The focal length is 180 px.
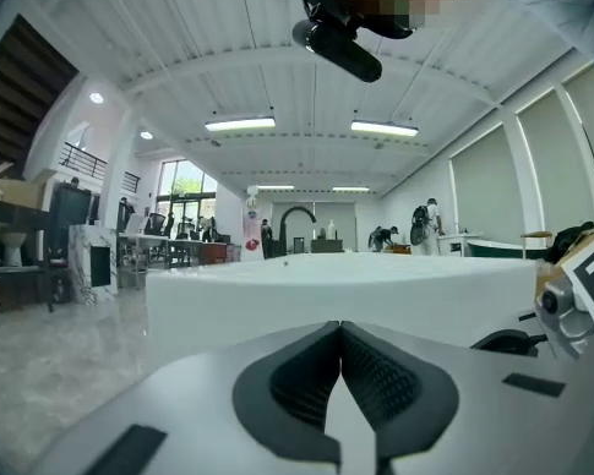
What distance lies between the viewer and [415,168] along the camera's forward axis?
12.803 ft

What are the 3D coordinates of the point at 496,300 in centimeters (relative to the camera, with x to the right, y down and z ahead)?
(30.2, 10.7, 17.6)

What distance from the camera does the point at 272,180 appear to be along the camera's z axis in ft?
17.61

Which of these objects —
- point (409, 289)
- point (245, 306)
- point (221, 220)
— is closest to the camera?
point (409, 289)

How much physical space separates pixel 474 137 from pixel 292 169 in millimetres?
4428

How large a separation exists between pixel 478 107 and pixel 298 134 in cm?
330.5

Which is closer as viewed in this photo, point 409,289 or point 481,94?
point 409,289

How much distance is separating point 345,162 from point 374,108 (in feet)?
6.50

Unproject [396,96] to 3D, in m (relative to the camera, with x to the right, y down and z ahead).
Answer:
(1.389, -2.144, 2.050)

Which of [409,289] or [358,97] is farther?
[358,97]

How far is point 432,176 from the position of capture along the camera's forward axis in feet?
11.34

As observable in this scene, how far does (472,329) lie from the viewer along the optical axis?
182mm

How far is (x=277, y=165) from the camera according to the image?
15.930ft

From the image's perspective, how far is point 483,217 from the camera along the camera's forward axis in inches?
85.10

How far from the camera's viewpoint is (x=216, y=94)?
235.8 centimetres

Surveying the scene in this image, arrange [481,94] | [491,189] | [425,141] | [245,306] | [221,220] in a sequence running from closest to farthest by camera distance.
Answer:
1. [245,306]
2. [481,94]
3. [491,189]
4. [425,141]
5. [221,220]

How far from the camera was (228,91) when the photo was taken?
229.8 centimetres

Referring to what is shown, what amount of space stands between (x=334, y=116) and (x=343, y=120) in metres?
0.18

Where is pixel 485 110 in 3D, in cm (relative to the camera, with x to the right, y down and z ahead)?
(276.0, -196.9, 151.1)

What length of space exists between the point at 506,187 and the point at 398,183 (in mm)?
3357

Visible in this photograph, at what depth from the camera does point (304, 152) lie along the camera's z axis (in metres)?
4.05

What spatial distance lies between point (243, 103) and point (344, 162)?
280.6cm
